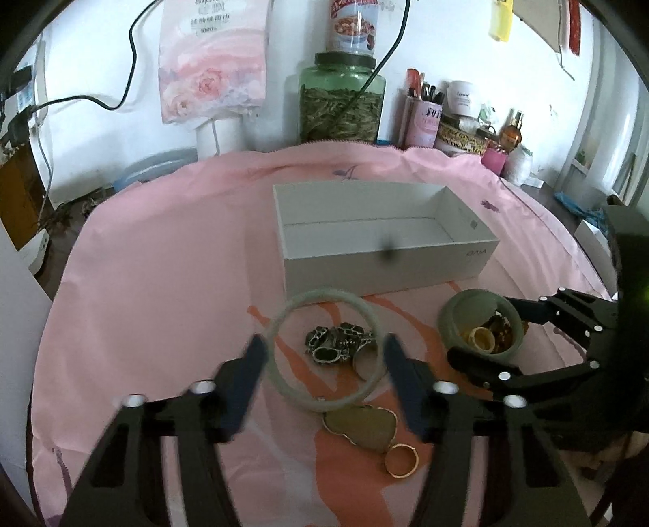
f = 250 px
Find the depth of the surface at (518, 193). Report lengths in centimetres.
The depth of the surface at (518, 193) is 35.1 centimetres.
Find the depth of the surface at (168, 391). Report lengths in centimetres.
The depth of the surface at (168, 391) is 12.2 centimetres.
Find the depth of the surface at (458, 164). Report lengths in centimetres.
The depth of the surface at (458, 164) is 35.9 centimetres.
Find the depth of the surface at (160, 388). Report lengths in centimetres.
The depth of the surface at (160, 388) is 12.3 centimetres.
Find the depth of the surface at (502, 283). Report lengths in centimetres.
The depth of the surface at (502, 283) is 20.8 centimetres.
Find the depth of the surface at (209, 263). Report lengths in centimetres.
The depth of the surface at (209, 263) is 19.4 centimetres.
